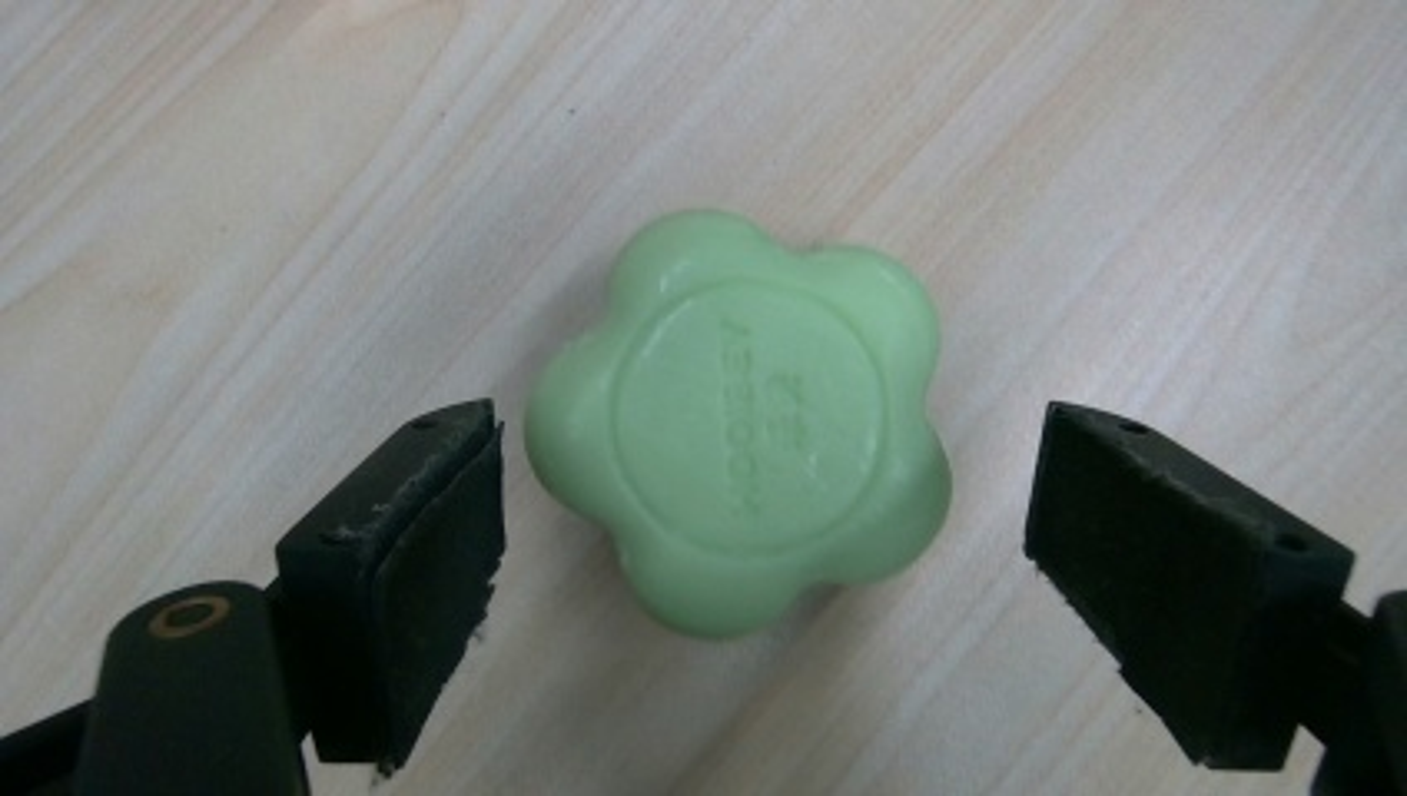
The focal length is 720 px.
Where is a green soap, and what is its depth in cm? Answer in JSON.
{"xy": [731, 432], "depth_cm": 10.0}
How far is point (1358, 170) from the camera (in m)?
0.140
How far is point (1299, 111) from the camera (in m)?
0.140
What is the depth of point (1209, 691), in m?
0.068
